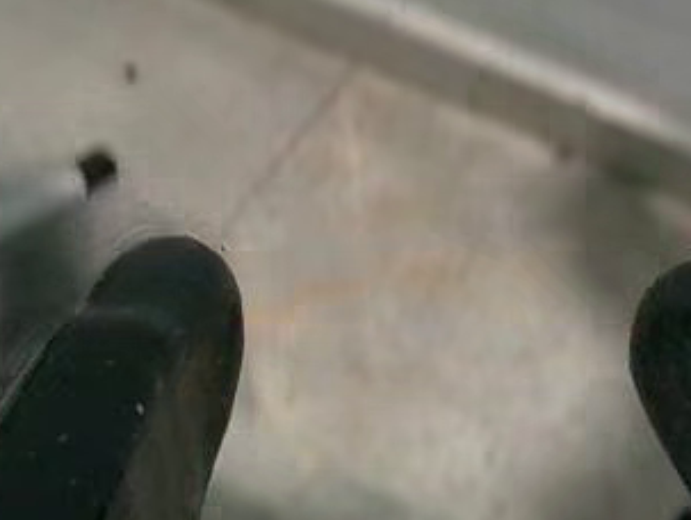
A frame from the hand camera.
distance from camera to point [605, 265] ... 697 mm
range point [379, 19] to point [384, 306] ... 209 mm
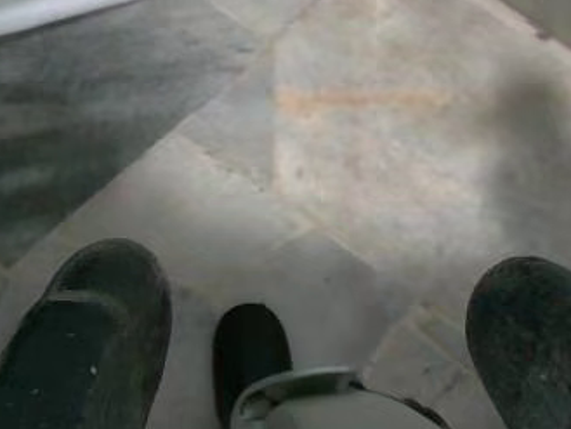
distance from camera to point [545, 153] ... 678 mm
range point [96, 59] to point [214, 311] ... 260 mm
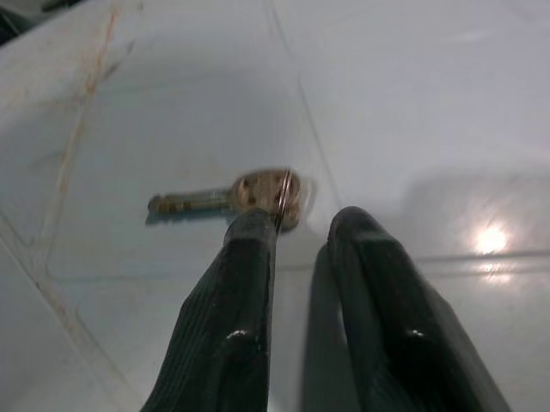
distance from camera to point [304, 309] ... 95 mm
range point [198, 116] to point [201, 289] ... 106 mm
